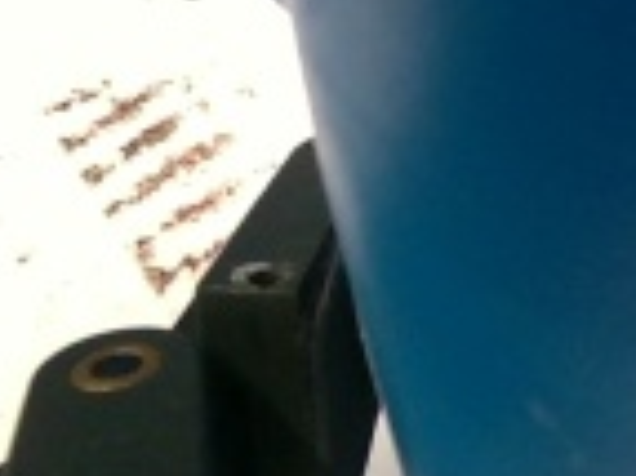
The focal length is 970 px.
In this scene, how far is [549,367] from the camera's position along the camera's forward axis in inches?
2.15

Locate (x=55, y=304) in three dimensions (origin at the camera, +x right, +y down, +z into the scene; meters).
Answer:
(-0.046, 0.012, 0.196)

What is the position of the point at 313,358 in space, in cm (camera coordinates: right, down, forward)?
(0.0, 1.0, 8.3)

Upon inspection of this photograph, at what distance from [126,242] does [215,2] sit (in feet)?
0.234

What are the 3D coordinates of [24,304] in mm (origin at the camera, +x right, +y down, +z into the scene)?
(-52, 11, 197)

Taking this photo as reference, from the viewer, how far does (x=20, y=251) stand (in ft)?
0.672

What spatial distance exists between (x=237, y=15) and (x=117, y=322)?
0.277 feet

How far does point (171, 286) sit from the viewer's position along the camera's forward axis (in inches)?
7.63

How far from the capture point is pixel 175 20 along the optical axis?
0.789 feet

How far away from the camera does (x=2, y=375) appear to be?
18.9cm

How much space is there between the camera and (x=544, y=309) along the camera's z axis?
0.169 feet

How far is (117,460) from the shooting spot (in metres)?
0.071

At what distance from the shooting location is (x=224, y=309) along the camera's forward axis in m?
0.084

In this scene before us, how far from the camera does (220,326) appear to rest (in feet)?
0.276

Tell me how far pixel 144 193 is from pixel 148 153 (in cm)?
1.0
